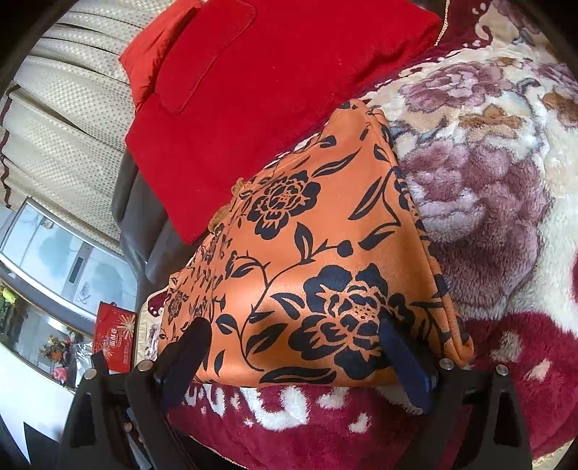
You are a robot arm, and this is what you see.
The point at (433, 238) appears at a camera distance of 5 inches.
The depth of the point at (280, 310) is 6 inches.
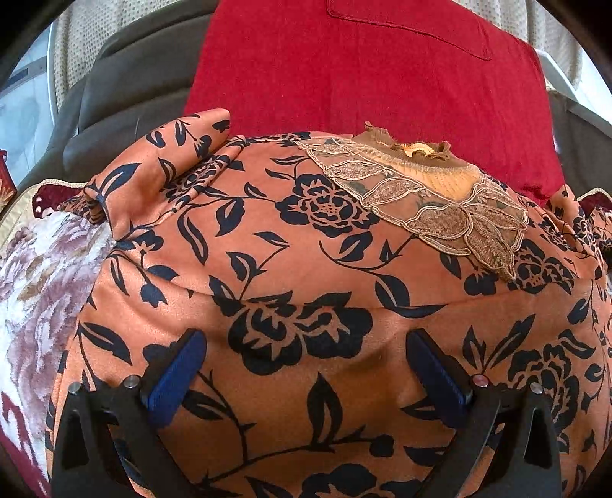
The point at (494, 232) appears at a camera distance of 5 inches.
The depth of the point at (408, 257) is 5 inches.
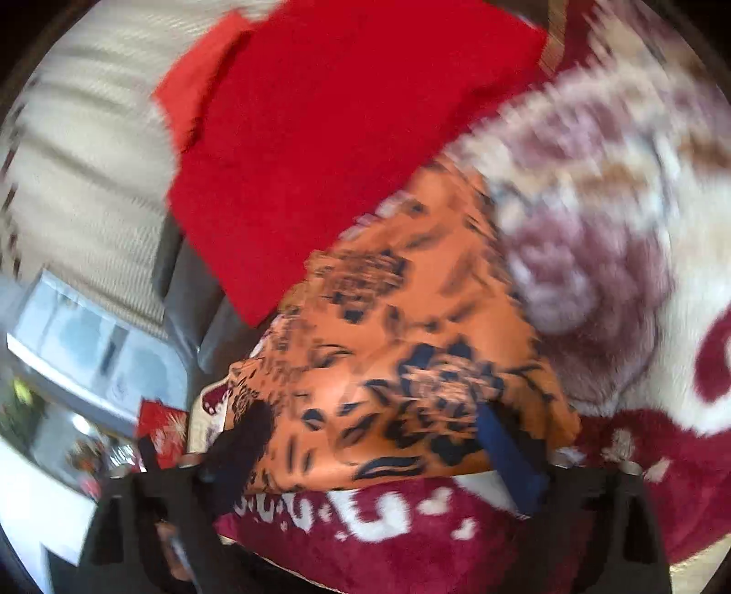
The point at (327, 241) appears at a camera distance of 18 inches.
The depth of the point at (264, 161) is 18 inches.
